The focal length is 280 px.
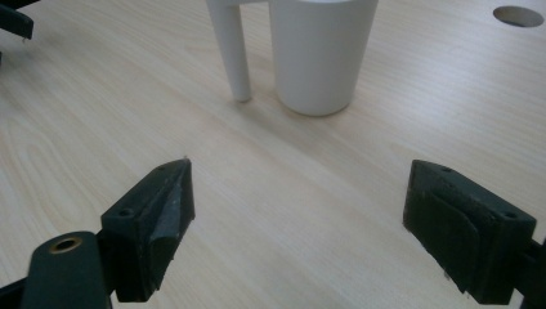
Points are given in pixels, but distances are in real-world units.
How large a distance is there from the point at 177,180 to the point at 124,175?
15.7cm

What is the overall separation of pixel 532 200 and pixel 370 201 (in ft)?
0.347

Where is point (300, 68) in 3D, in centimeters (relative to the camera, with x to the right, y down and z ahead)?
(2.0, -6.1, 20.1)

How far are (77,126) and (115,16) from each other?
200 millimetres

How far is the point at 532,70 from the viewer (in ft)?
0.852

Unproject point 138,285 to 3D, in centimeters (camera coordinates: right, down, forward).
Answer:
(-3.2, 3.1, 6.7)

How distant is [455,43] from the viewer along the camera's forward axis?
0.291 metres

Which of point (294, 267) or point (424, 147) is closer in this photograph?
point (294, 267)

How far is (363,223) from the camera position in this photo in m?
0.182

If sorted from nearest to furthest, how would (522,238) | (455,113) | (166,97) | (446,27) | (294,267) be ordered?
1. (522,238)
2. (294,267)
3. (455,113)
4. (166,97)
5. (446,27)

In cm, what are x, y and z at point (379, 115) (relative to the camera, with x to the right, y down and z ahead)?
(9.0, -3.3, 23.6)

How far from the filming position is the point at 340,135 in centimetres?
22.5

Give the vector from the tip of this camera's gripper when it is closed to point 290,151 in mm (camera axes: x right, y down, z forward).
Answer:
(5, -9, 107)

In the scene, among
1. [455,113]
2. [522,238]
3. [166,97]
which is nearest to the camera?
[522,238]

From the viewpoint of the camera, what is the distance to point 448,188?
0.077m

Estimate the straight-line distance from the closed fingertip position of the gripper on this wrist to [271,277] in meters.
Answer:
0.086

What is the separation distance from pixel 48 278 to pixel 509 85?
332 mm

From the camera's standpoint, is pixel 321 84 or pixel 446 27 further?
pixel 446 27

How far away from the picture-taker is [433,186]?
8.3 cm

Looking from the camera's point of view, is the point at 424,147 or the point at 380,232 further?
the point at 424,147

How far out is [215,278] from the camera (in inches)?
6.57

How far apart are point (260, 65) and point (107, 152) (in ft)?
0.536

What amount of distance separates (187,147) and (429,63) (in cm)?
24.3

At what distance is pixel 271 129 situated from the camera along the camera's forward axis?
9.22 inches

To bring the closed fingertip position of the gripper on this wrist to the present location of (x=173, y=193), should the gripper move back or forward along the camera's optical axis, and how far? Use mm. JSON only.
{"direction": "back", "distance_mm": 31}

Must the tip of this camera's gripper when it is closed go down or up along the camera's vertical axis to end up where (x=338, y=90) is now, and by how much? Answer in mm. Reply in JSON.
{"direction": "up", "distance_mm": 56}

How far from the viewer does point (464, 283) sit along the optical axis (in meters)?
0.072
